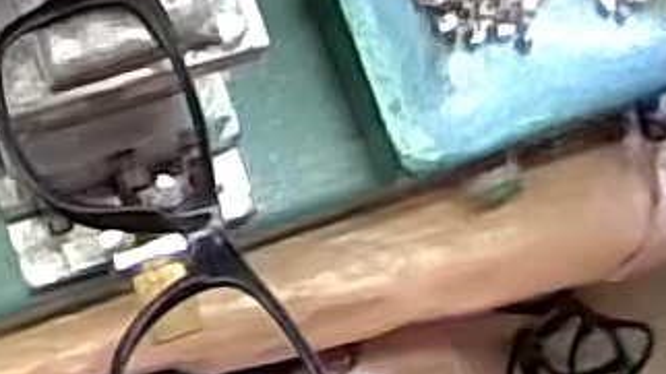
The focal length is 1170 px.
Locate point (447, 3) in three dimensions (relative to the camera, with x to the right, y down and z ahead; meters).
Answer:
(0.039, -0.064, 0.427)

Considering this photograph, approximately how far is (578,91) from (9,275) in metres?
0.207

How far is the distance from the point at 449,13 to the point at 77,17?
0.607ft

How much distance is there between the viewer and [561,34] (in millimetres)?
436

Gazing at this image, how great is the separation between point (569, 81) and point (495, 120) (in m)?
0.033

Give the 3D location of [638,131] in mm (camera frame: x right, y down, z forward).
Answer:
(121, -22, 494)

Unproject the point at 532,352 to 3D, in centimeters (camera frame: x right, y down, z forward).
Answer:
(11.9, 10.0, 72.2)

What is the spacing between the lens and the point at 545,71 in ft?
1.408

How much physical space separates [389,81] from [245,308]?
10.5 cm

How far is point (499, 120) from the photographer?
0.417m

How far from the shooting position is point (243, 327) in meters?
0.448

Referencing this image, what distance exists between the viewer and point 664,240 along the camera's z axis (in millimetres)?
482

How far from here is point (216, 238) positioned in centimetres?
26.1

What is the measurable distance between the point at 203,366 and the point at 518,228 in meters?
0.138

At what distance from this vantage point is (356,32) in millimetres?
408

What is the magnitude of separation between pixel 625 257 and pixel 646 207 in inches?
0.84

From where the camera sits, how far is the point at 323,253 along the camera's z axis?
45.0 cm

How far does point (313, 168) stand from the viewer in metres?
0.428
